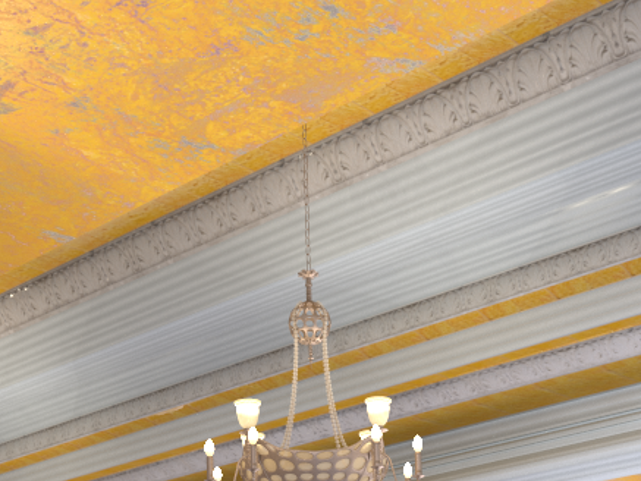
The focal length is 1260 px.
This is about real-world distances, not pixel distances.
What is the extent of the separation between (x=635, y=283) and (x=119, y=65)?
13.2 ft

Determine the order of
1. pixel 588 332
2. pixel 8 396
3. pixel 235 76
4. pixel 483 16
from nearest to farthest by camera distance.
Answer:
pixel 483 16 < pixel 235 76 < pixel 588 332 < pixel 8 396

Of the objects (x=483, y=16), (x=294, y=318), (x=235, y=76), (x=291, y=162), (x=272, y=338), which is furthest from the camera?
(x=272, y=338)

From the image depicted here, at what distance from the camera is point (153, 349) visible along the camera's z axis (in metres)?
8.33

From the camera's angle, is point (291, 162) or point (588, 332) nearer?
point (588, 332)

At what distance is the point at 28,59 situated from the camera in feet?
9.38

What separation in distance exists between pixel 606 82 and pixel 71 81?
3465 millimetres

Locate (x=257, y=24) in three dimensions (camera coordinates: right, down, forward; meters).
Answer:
(-0.12, -0.42, 2.75)

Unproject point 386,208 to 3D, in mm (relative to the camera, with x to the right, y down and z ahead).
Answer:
(345, -150, 6748)

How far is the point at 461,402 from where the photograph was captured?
24.0ft

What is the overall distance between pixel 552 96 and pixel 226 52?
345cm

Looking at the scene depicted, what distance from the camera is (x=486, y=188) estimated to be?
6374mm

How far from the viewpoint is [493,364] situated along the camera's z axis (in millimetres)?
7004

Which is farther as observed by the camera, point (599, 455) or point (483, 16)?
point (599, 455)

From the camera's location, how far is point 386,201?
6.73m

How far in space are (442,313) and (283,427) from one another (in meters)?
1.64

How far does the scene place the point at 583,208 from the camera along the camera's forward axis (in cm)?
636

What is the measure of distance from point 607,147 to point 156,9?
364 cm

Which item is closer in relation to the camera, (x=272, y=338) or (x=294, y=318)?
(x=294, y=318)

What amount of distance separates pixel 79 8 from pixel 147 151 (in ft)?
1.96

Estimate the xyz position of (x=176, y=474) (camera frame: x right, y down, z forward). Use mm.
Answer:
(-1033, 1642, 8916)

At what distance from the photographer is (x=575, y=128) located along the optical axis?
601 centimetres

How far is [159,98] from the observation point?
9.88ft
